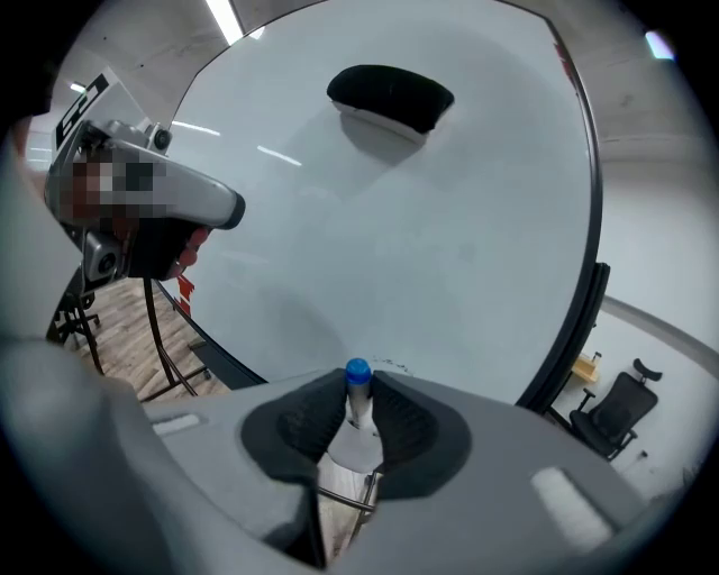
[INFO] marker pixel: (357, 393)
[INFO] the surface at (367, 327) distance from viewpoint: 17.5 cm
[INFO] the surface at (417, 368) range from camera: 16.9 cm
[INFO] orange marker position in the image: not in frame
